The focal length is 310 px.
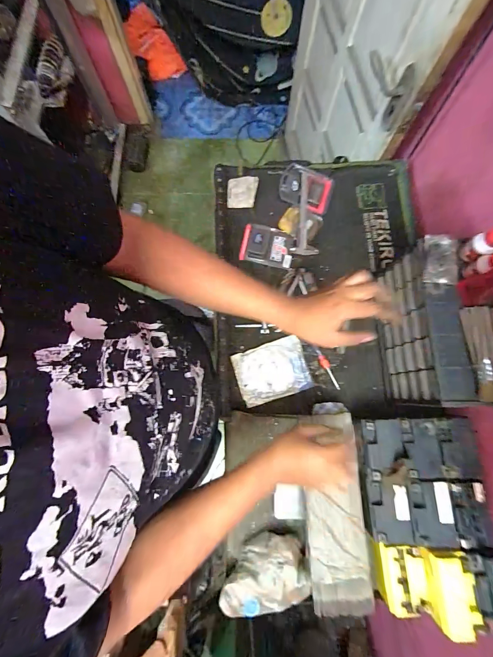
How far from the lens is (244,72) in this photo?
158.3cm

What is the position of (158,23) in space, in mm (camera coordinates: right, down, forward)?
(-454, -1566, 1520)

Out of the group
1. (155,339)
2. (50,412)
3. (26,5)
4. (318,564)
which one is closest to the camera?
(50,412)

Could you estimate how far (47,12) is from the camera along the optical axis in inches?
39.33

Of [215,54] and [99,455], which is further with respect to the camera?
[215,54]

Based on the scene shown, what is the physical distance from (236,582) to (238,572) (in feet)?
0.054

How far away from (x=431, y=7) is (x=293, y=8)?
3.295 ft

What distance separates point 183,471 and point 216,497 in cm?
5.7

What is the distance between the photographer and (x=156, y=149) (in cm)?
164.4

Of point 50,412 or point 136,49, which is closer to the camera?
point 50,412

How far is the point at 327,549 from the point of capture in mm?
580

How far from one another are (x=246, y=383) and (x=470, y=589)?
0.515 m

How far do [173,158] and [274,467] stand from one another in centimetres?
171.4

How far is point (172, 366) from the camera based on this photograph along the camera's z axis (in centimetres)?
38.0

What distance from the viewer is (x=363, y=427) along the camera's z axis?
599 millimetres

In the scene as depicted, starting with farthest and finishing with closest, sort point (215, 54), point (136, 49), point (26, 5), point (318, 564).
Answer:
point (136, 49)
point (215, 54)
point (26, 5)
point (318, 564)

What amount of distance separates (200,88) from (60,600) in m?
2.221

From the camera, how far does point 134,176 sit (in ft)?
5.359

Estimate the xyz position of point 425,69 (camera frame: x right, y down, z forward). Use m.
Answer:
(0.371, -0.539, 0.621)

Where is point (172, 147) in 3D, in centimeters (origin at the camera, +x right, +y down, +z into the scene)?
(-40.7, -100.3, 165.2)

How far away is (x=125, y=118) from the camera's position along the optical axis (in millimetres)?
1556

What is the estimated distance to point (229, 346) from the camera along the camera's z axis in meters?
0.715

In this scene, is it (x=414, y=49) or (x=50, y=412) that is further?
(x=414, y=49)
